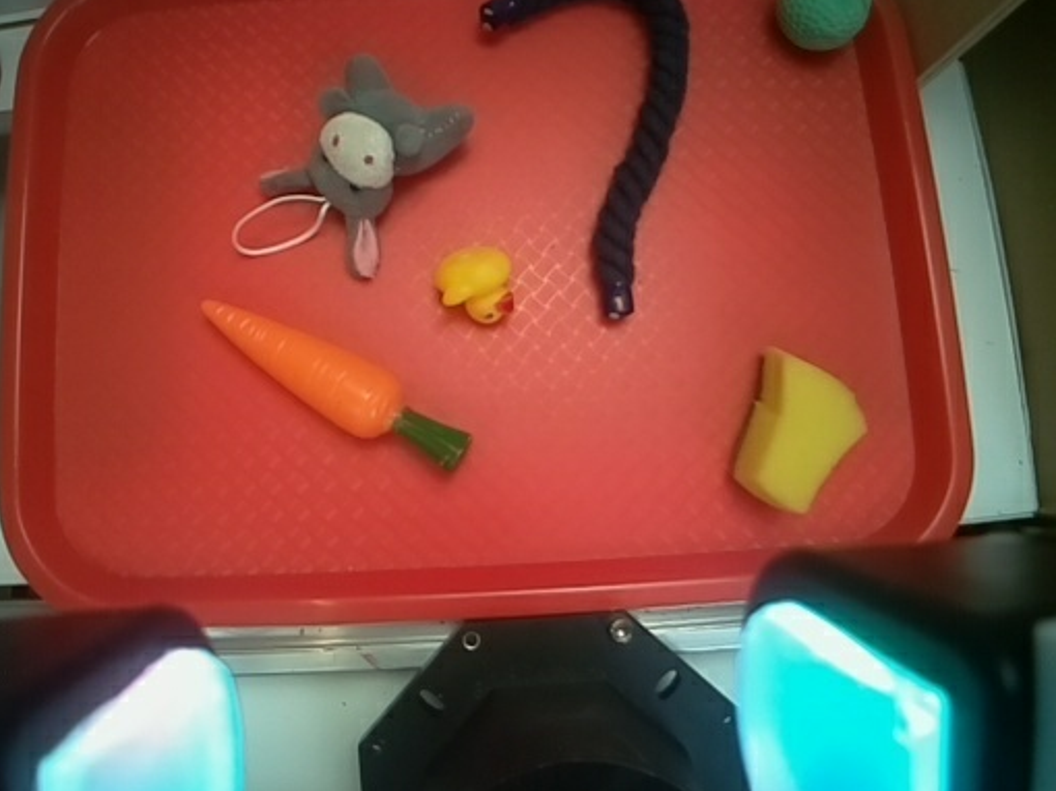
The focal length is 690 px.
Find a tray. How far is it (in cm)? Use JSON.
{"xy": [487, 537], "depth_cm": 27.8}
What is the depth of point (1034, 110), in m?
0.262
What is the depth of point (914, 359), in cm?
27.9
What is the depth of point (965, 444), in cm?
26.6
